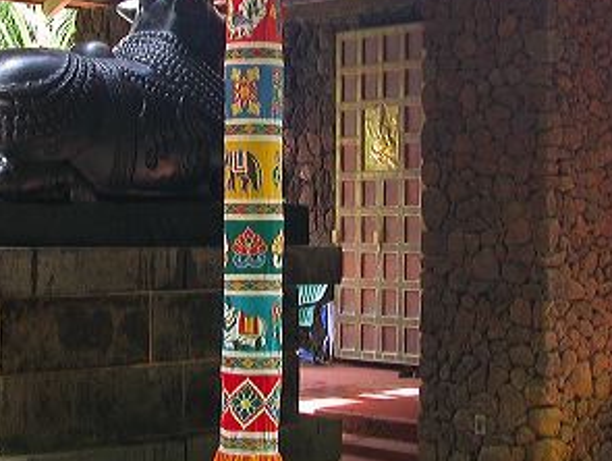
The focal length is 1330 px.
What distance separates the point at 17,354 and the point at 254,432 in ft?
5.35

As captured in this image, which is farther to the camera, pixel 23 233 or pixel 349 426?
pixel 349 426

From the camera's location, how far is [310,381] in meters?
10.3

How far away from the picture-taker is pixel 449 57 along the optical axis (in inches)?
283

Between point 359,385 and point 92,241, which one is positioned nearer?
point 92,241

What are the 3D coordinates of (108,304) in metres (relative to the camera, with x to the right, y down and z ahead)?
(-0.98, 0.36, 6.60)

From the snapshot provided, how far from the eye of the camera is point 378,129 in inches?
436

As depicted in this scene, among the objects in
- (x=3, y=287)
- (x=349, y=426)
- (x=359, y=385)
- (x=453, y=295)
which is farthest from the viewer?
(x=359, y=385)

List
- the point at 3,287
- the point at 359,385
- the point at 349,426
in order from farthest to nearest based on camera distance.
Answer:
the point at 359,385, the point at 349,426, the point at 3,287

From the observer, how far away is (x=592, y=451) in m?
7.19

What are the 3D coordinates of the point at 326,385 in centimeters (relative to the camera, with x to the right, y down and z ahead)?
(15, 116, 1004)

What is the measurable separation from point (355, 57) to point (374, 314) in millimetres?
2179

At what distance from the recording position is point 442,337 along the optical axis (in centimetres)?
721

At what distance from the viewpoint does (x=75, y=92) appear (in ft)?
21.2

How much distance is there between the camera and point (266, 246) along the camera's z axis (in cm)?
515

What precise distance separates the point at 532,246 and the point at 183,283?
1.80 m

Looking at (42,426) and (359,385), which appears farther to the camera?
(359,385)

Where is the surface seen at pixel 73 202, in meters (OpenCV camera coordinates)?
(-1.14, -0.14, 6.54)

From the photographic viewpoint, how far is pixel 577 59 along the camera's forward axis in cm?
696

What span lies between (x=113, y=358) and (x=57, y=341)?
35cm

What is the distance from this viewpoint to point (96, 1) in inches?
352

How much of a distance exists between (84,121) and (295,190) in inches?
207

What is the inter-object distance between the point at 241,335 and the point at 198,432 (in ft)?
6.36
